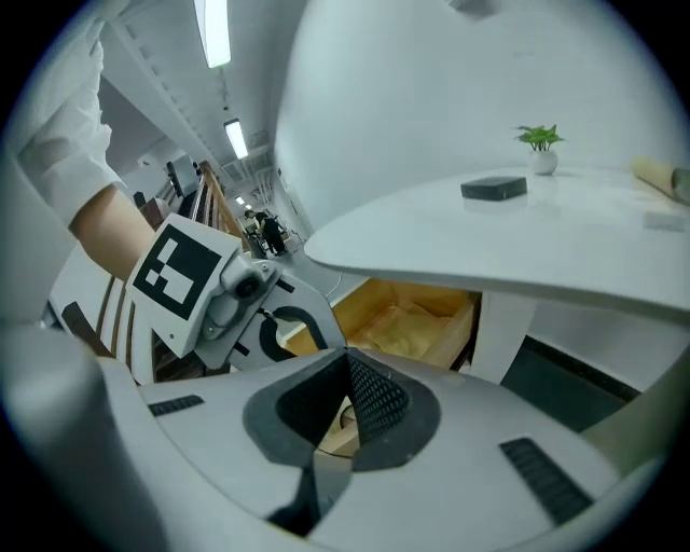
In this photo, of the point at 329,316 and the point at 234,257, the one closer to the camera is the point at 234,257.
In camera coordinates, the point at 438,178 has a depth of 0.60 m.
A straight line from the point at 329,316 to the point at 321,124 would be 1.59 m long.
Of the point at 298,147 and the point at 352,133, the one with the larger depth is the point at 298,147.
